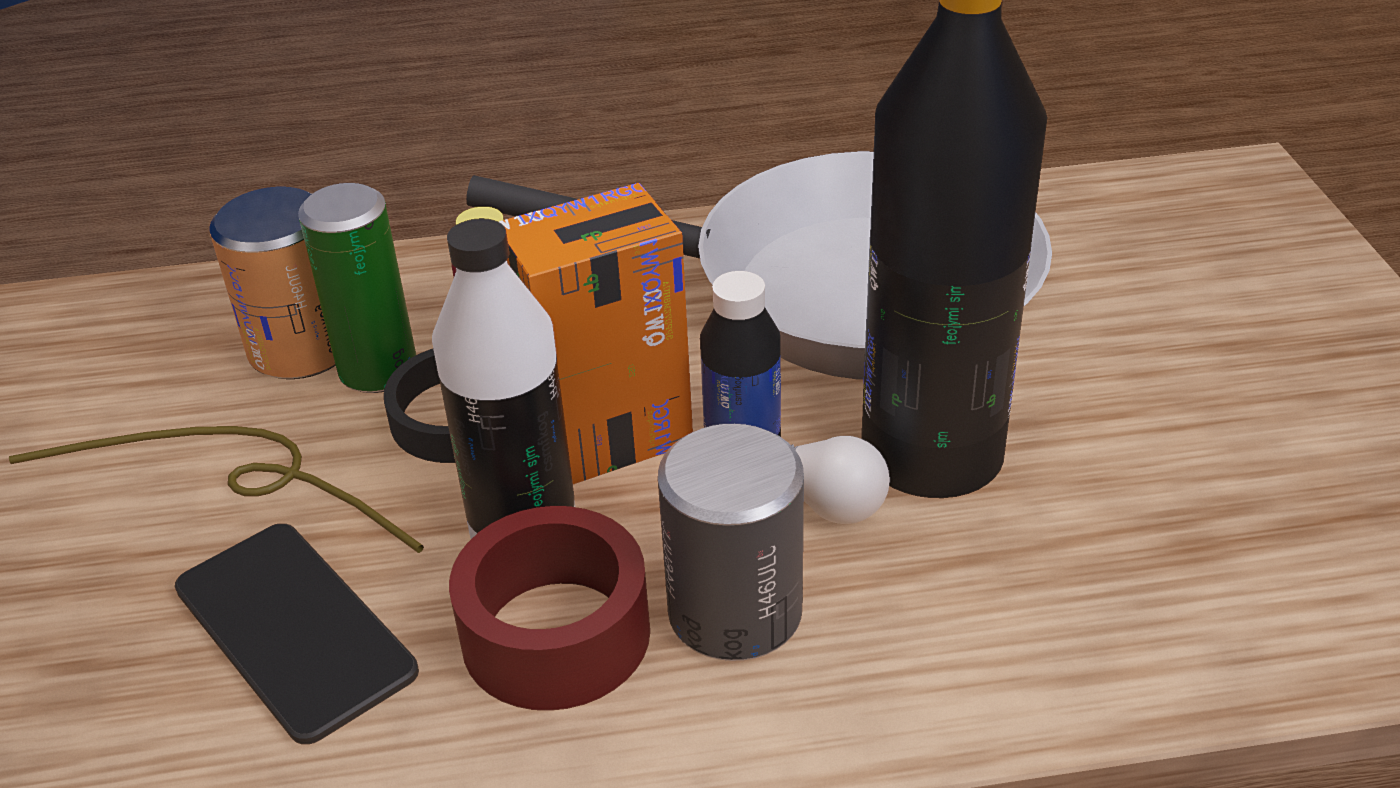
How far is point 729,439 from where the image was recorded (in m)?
0.76

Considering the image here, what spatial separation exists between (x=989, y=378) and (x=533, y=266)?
0.857ft

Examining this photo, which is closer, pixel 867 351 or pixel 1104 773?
pixel 1104 773

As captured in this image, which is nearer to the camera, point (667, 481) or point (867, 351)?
point (667, 481)

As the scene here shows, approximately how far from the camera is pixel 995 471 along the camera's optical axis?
2.900 ft

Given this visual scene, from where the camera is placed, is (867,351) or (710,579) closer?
(710,579)

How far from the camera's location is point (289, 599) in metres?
0.82

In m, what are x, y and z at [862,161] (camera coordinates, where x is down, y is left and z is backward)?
(-0.174, -0.121, -1.099)

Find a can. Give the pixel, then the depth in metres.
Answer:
(732,540), 0.723 metres

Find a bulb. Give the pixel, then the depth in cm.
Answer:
(843, 478), 82.9 cm

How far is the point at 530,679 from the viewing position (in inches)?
29.52

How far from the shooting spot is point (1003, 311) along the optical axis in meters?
0.80

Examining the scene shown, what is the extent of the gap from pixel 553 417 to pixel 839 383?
23.5 centimetres

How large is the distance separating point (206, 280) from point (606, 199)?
15.27 inches

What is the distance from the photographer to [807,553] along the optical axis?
2.772 feet

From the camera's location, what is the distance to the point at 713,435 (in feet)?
2.49

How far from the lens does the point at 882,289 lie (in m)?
0.81

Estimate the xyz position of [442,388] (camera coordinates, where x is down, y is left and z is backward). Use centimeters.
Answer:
(-0.3, 13.8, -78.8)

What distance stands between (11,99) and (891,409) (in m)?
2.33
